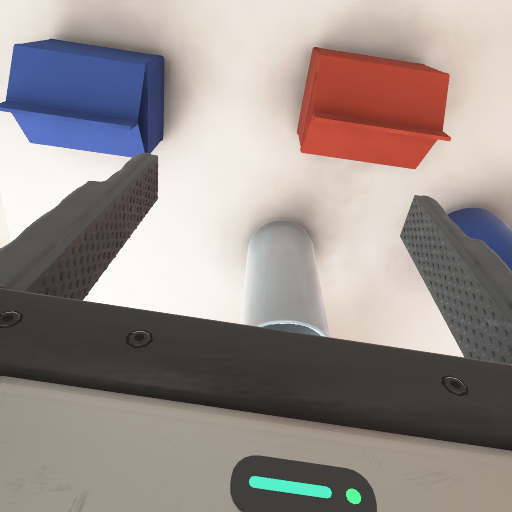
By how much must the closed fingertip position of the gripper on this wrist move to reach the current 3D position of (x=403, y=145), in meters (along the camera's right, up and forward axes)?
(0.078, 0.038, 0.044)

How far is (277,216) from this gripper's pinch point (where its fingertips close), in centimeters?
13.8

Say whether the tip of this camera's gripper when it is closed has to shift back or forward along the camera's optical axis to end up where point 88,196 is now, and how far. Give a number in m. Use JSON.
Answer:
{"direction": "back", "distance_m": 0.060}

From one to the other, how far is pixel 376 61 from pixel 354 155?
0.185 ft

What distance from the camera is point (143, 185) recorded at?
0.590 feet

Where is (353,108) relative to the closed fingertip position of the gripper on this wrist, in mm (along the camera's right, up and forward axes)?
(43, 56, 29)

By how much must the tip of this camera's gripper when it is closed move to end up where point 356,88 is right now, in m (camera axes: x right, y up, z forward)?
(0.045, 0.068, 0.029)

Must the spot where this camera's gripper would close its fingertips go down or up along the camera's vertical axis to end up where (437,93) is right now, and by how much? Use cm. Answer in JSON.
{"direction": "up", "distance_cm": 6.6}

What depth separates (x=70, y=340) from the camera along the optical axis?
0.07 metres

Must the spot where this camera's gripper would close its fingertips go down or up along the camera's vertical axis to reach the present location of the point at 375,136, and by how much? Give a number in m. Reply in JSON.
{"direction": "up", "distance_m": 0.043}

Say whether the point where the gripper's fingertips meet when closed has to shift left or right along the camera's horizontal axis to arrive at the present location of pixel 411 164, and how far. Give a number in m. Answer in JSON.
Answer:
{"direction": "right", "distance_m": 0.089}

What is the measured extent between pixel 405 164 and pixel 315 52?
0.307 feet

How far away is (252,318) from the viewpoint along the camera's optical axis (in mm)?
246

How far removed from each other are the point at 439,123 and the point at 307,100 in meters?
0.08

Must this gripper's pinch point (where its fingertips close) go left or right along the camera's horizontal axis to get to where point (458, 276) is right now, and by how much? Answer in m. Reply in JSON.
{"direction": "right", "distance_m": 0.060}

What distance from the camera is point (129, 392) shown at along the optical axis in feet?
0.21

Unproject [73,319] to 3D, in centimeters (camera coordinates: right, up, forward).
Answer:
(-3.4, -1.2, 7.5)

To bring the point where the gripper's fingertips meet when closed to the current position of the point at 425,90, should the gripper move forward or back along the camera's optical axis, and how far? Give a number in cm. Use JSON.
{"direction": "forward", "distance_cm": 3.1}

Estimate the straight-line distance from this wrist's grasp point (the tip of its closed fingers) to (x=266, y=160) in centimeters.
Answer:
12.1

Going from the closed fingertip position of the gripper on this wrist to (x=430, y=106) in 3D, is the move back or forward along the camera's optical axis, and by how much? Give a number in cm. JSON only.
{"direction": "forward", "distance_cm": 3.1}
